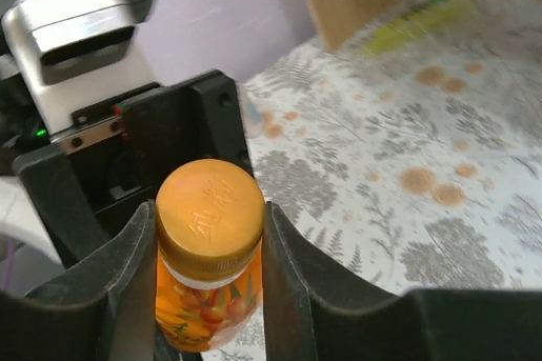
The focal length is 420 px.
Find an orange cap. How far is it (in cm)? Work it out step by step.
Position in the image: (209, 202)
Edges: (210, 159), (210, 280)
Apparent span = 280 - 159 = 121 px
Physical span ≈ 4.1 cm
Distance = focal length · physical span / apparent span = 420 · 4.1 / 121 = 14.2 cm
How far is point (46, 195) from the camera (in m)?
0.175
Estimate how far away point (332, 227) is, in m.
0.520
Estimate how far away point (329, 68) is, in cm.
70.4
